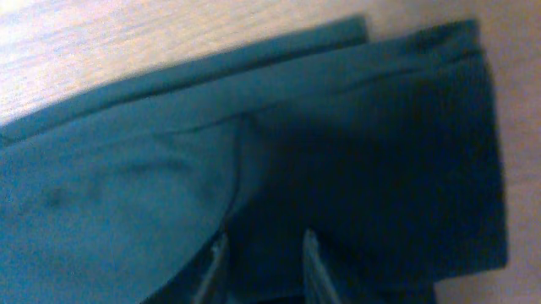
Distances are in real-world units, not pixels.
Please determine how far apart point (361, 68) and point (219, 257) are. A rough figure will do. 0.08 meters
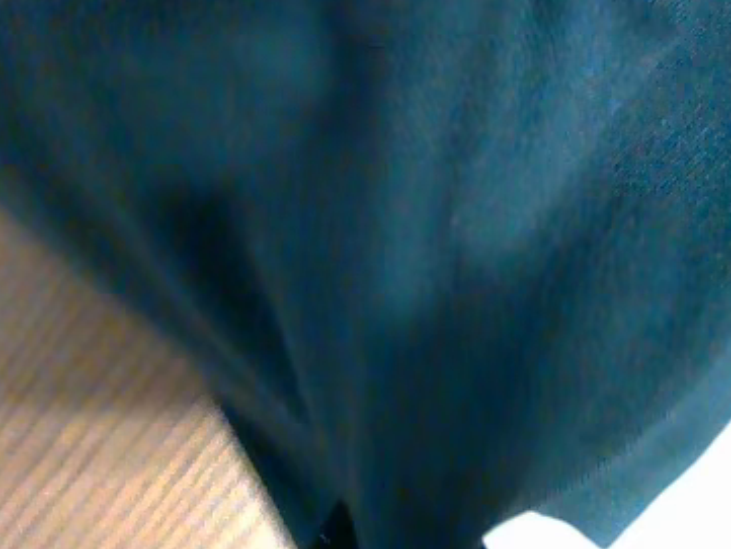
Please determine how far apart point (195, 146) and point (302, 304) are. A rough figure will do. 0.04 meters
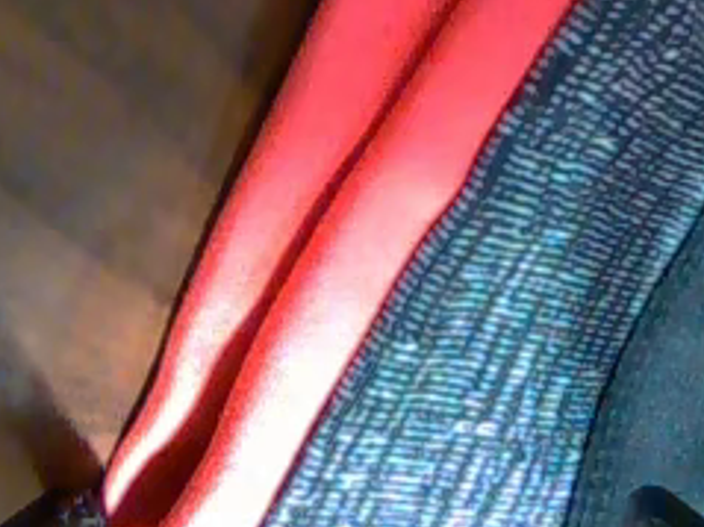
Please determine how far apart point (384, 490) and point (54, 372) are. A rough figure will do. 0.04 meters
